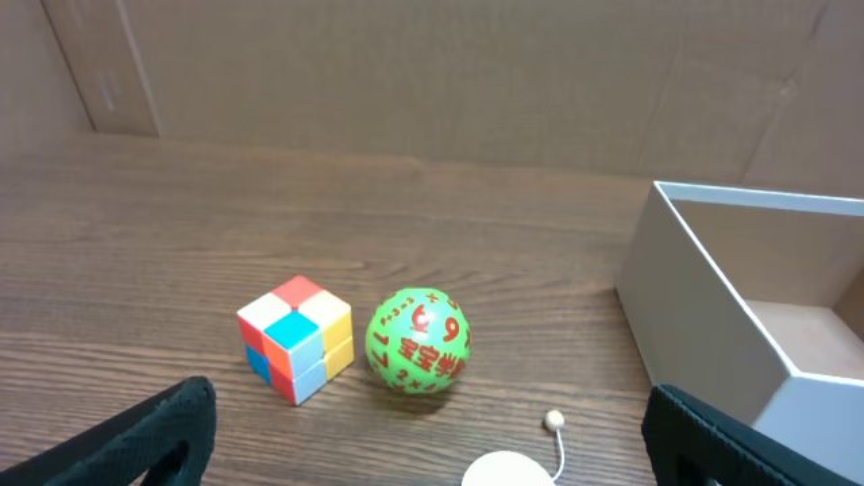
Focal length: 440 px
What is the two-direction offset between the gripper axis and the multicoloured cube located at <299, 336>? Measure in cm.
7.7 to the left, 8.6 down
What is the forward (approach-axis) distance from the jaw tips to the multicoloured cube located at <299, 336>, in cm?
13.1
